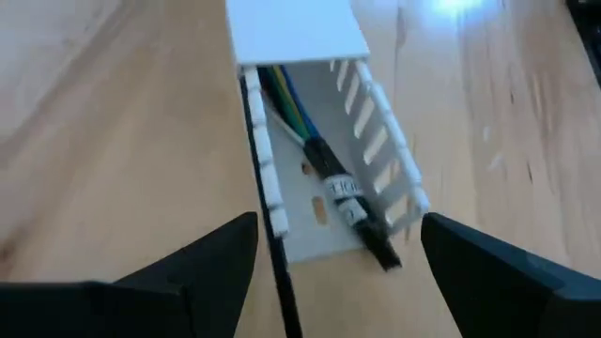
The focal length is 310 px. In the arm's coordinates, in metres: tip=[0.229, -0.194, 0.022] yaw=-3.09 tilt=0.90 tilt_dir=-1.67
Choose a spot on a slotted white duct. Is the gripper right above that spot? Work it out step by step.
Slotted white duct: pixel (310, 112)
Where the gripper would land: (313, 248)
Offset right in the picture ≈ -0.003 m
Offset up in the picture ≈ 0.069 m
Picture right, in the arm's axes = (cos(yaw), sin(yaw)) = (cos(-3.09), sin(-3.09)) = (-0.999, -0.052)
Picture up, in the arm's axes = (-sin(yaw), cos(yaw)) = (0.052, -0.999)
Move = offset right × picture right + offset up × picture up = -0.003 × (-0.999, -0.052) + 0.069 × (0.052, -0.999) = (0.007, -0.069) m
New position = tip + move = (0.229, -0.194) + (0.007, -0.069) = (0.236, -0.263) m
Length of the move = √(0.007² + (-0.069)²) = 0.069 m
Lined up (within 0.02 m)? 0.069 ≥ 0.02, so no
